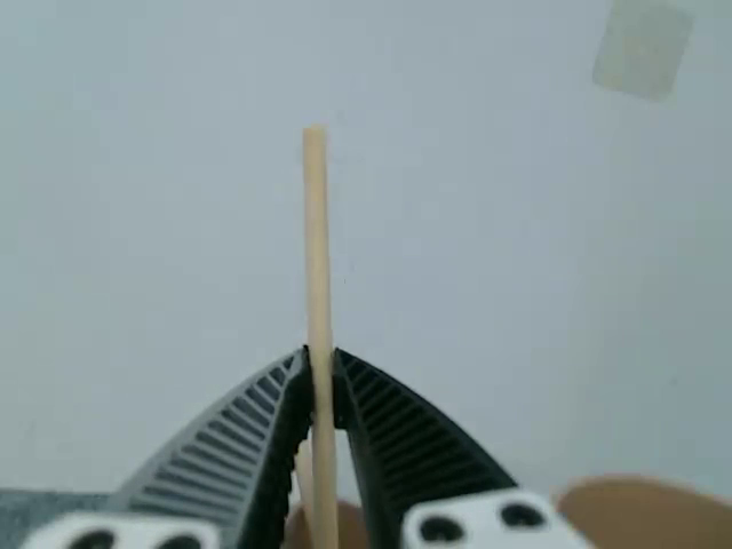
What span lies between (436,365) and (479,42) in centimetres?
20.5

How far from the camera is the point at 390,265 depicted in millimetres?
340

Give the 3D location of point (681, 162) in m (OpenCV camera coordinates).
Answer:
(0.193, -0.069, 0.317)

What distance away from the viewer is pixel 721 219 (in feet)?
1.081

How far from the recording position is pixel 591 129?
309mm

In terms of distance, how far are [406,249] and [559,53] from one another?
14.5cm

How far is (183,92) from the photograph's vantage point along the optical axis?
307 millimetres

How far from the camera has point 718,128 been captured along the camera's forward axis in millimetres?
310

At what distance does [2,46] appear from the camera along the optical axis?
29.4 cm

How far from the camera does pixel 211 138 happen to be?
1.031ft

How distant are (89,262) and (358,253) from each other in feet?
0.553

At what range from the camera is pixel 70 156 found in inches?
12.06

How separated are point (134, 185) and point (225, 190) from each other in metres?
0.053

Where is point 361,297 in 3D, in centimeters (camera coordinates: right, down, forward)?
(-0.2, 1.4, 34.3)

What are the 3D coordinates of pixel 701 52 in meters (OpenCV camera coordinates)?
(0.195, -0.130, 0.298)

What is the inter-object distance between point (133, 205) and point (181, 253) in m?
0.040

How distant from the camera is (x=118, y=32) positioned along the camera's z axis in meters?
0.299

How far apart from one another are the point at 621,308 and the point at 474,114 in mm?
159
